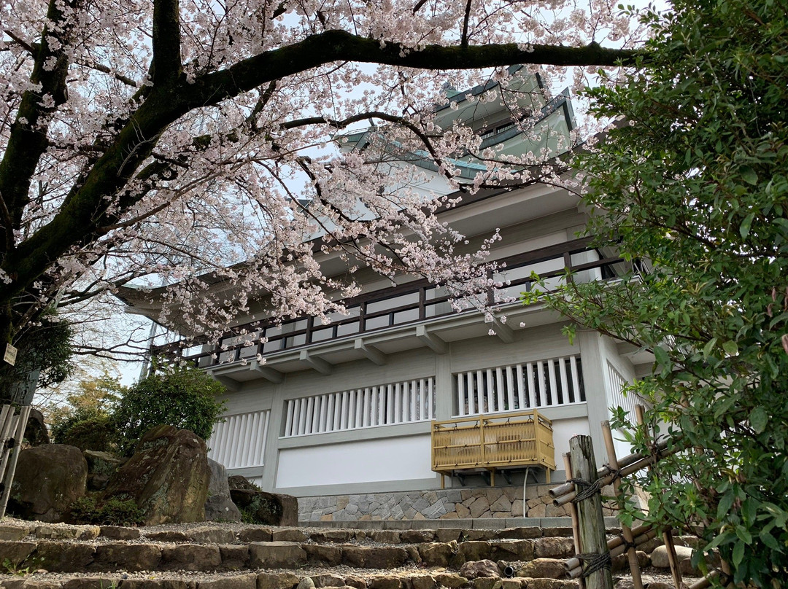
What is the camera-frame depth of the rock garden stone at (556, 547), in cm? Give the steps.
Edge pixels: (534, 547), (573, 547)
Physical span across the view: about 37.0 cm
Span in pixels = 573 - 534 = 39 px
Focal length: about 520 px
Distance from the camera = focal length * physical span / span in pixels = 520 * 37.0 / 39 = 493.3 cm
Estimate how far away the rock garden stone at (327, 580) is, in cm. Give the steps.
Edge pixels: (313, 580), (344, 579)
Physical span across the view: about 24.4 cm
Span in pixels = sqrt((344 - 313)^2 + (580 - 579)^2) = 31 px
Distance from the camera = focal length * physical span / span in pixels = 520 * 24.4 / 31 = 409.3 cm
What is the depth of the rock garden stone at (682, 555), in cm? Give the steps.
Edge pixels: (650, 555), (691, 557)
Physical span across the view: about 35.4 cm
Span in pixels = sqrt((691 - 650)^2 + (557 - 555)^2) = 41 px
Distance from the camera = focal length * physical span / span in pixels = 520 * 35.4 / 41 = 449.0 cm
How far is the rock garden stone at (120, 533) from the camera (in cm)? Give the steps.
Edge pixels: (99, 532), (140, 534)
Physical span across the view: about 38.5 cm
Span in pixels = sqrt((140 - 99)^2 + (534 - 532)^2) = 41 px
Distance from the camera = focal length * physical span / span in pixels = 520 * 38.5 / 41 = 488.3 cm
